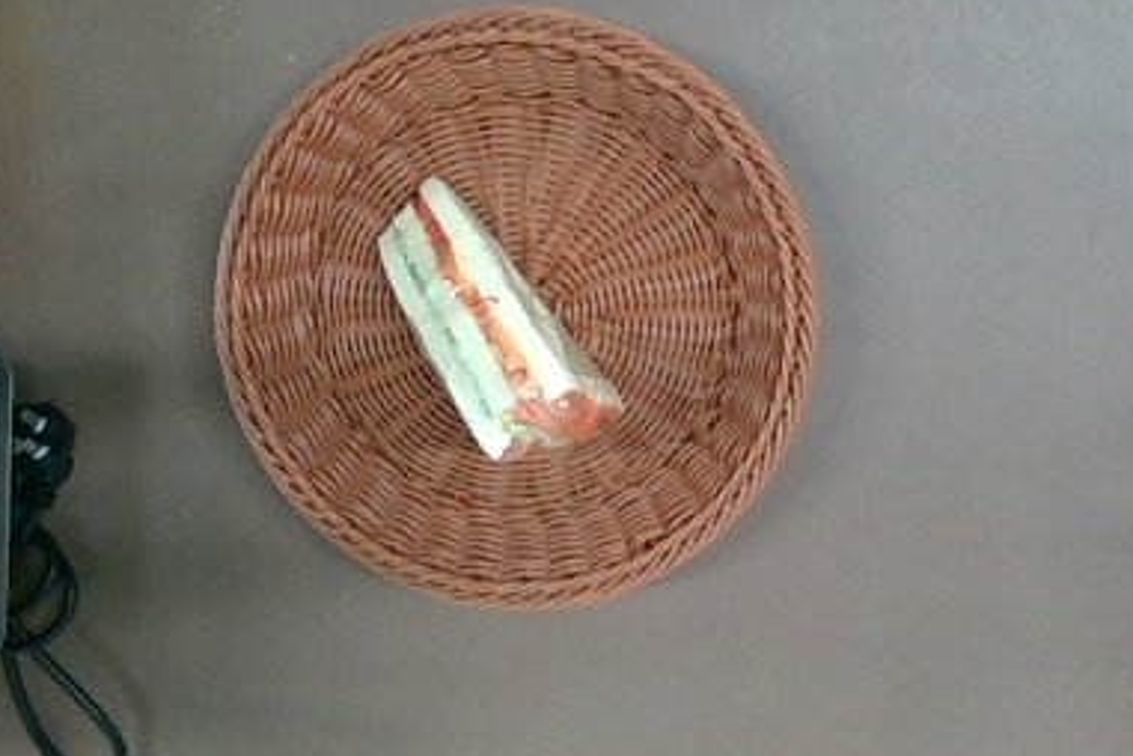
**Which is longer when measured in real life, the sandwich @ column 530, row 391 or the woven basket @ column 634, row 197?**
woven basket

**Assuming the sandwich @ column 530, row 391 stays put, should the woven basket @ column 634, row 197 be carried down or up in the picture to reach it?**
down

